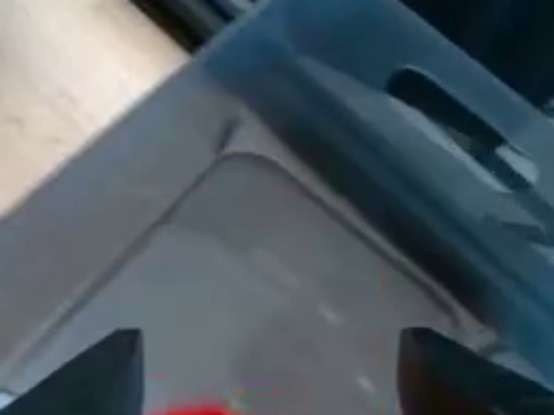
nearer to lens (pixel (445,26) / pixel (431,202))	pixel (431,202)
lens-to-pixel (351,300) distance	10.3 inches
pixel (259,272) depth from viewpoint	9.9 inches
